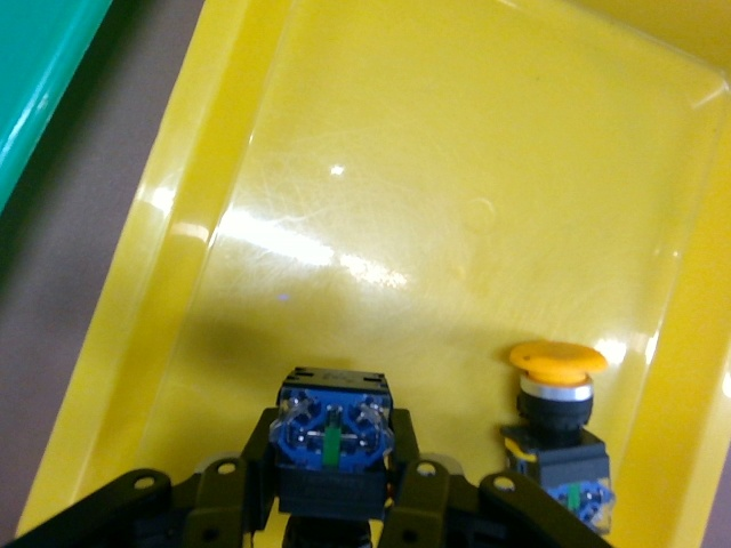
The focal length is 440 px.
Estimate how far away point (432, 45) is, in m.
0.200
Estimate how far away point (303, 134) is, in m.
0.190
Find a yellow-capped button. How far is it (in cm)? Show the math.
Position in the image: (556, 364)
Endpoints: (513, 363), (607, 363)
Apparent size = 607 - 513 = 94 px
Actual size: about 3.9 cm
Distance = focal length * actual size / apparent size = 440 * 3.9 / 94 = 18.3 cm
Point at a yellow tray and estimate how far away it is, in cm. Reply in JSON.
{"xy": [407, 188], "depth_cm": 19.8}
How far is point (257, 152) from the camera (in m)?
0.187
